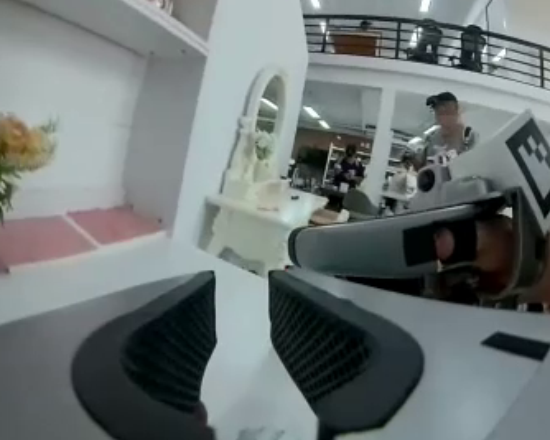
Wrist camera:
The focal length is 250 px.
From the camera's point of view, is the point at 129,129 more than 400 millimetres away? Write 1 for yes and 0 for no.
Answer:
1
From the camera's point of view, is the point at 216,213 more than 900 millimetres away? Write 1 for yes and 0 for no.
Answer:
1
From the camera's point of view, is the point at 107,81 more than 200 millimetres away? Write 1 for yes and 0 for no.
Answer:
1
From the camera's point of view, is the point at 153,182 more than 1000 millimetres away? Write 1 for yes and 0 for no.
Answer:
0
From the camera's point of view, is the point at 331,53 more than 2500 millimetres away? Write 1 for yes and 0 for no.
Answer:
1
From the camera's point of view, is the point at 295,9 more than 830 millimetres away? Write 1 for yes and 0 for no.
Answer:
1
